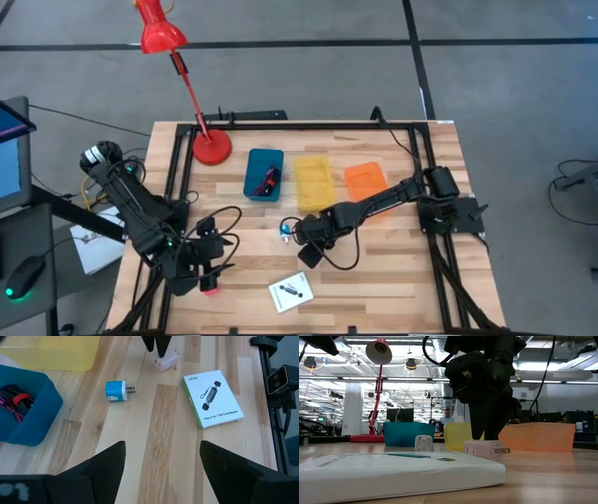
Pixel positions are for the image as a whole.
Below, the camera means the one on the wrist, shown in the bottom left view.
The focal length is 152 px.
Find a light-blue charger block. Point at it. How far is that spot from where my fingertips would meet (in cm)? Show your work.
Where the fingertips would meet: at (164, 447), depth ~ 11.0 cm
Light-blue charger block: at (116, 391), depth ~ 28.9 cm
Ahead = object depth - fingertip depth = 28.9 - 11.0 = 17.9 cm
Right of the fingertips ~ -7.6 cm
Down from the fingertips ~ -7.7 cm
Total distance = sqrt(ahead**2 + right**2 + down**2) = sqrt(17.9**2 + (-7.6)**2 + (-7.7)**2) = 20.9 cm
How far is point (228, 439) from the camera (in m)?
0.285
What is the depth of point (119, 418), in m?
0.302
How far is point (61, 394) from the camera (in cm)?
32.4
